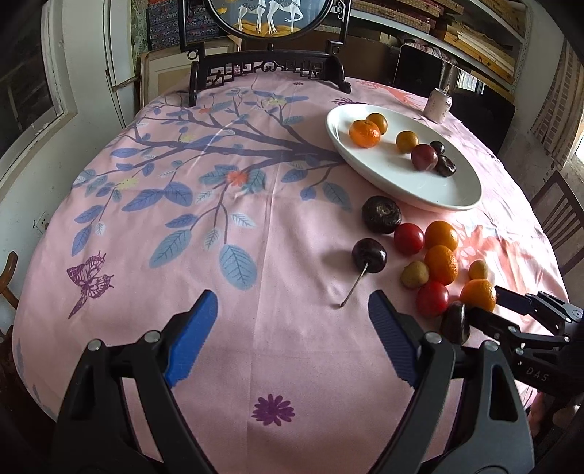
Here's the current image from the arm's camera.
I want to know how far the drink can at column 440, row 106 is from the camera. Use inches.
16.4 in from the camera.
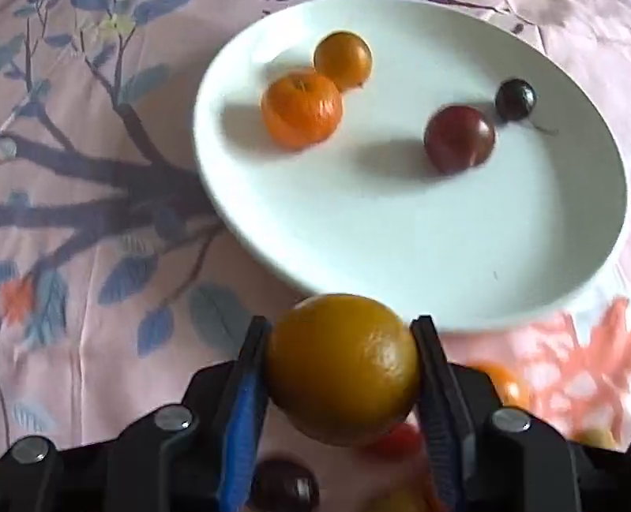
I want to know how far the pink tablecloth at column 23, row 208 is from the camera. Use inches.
9.6 in from the camera.
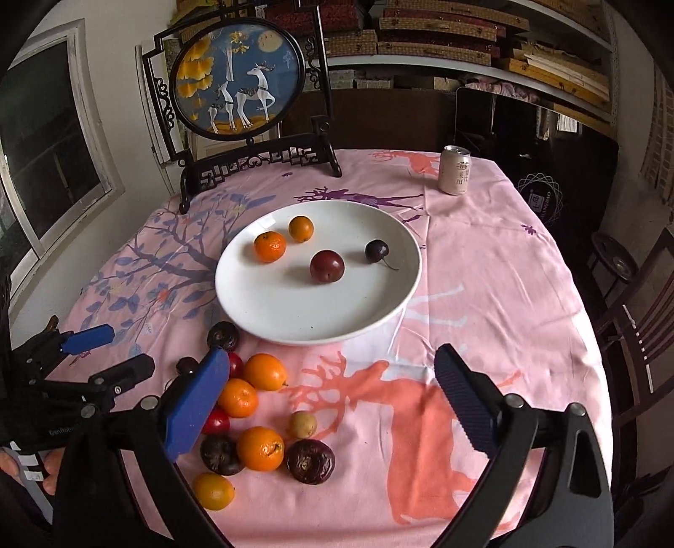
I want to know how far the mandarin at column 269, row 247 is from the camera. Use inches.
13.0 in from the camera.
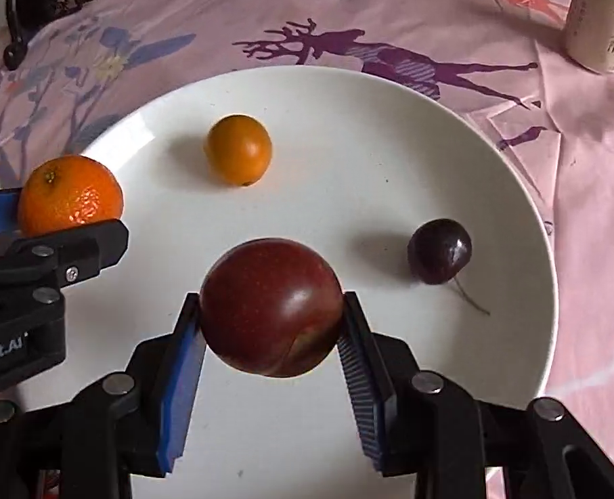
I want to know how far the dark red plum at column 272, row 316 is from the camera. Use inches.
3.9 in from the camera.
